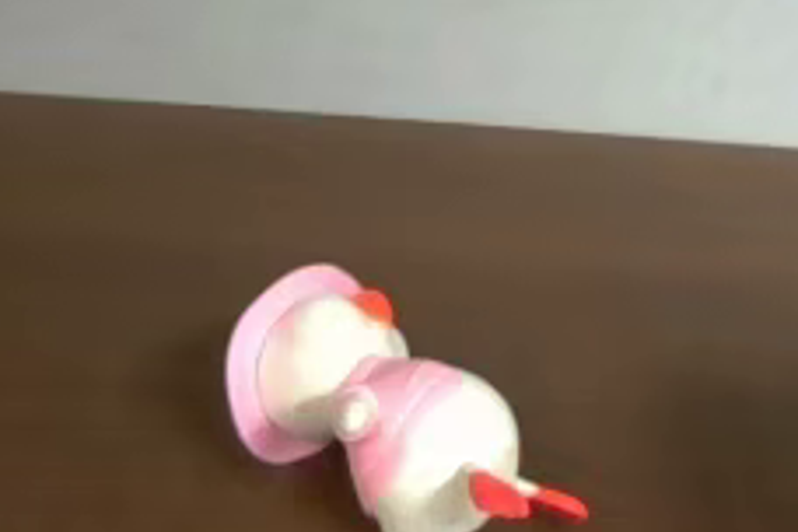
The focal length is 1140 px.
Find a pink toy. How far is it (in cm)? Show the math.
Location: (330, 379)
Opposite edges: (247, 314), (485, 515)
Apparent size = √((485 − 247)² + (515 − 314)²) = 312 px
Actual size ≈ 9.9 cm
Depth = focal length × actual size / apparent size = 1140 × 9.9 / 312 = 36.2 cm
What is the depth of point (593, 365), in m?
0.435
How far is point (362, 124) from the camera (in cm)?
60.9
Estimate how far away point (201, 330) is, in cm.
43.7
